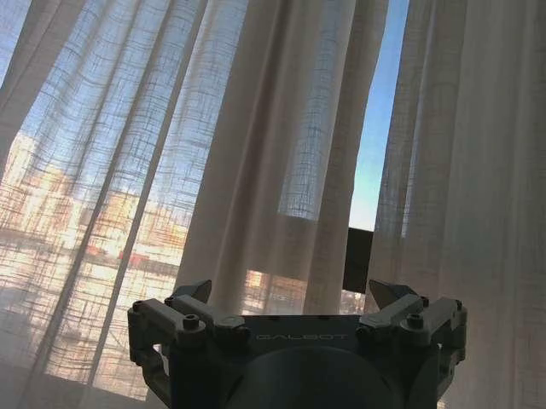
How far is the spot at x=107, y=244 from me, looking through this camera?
3271 millimetres
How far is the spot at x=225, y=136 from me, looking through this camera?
3559 millimetres
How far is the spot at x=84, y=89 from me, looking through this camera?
3725 millimetres
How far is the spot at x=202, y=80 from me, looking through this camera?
3711 millimetres
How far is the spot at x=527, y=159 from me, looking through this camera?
3100 millimetres
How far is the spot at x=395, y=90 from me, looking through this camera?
3466 millimetres
